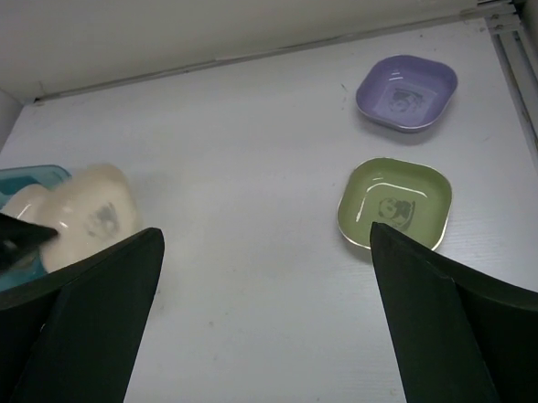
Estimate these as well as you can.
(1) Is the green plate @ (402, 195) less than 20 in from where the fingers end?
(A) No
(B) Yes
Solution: (B)
